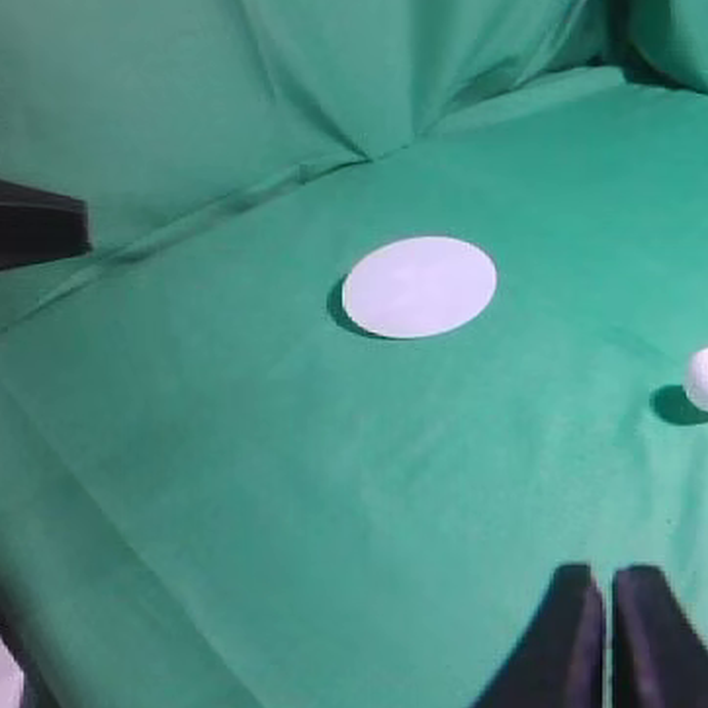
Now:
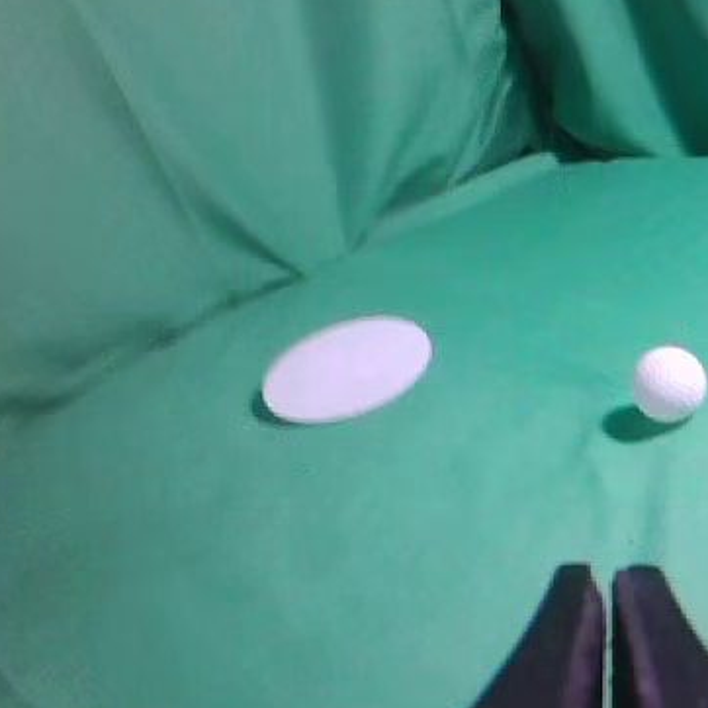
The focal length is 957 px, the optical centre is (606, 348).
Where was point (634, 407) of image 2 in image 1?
[681, 389]
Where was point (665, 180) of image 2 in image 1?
out of view
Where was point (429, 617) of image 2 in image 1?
[497, 558]
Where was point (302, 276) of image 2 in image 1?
[369, 162]
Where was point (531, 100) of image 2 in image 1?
[607, 9]
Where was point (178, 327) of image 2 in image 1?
[252, 197]
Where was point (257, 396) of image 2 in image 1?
[335, 297]
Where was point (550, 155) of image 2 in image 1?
[618, 70]
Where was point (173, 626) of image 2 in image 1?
[274, 521]
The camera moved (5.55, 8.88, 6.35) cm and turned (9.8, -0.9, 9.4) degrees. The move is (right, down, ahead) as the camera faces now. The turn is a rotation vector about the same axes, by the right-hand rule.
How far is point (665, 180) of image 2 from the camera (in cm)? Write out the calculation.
In image 1: out of view, so can't triangulate
Depth ≈ 89.6 cm
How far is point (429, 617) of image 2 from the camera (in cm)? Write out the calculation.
In image 1: (497, 558)
Lens distortion: small
Corrected for the turn = (497, 558) rotated by (-9.8, 0.9, -9.4) degrees = (558, 752)
Disparity in y = 752 - 617 = 135 px
Pixels from centre = 752 - 348 = 404 px
Depth = (focal length * move down - pixels from centre * move ahead) / disparity = (957 * 8.88 - 404 * 6.35) / 135 = (8498.16 - 2565.4) / 135 = 5932.76 / 135 = 43.9 cm
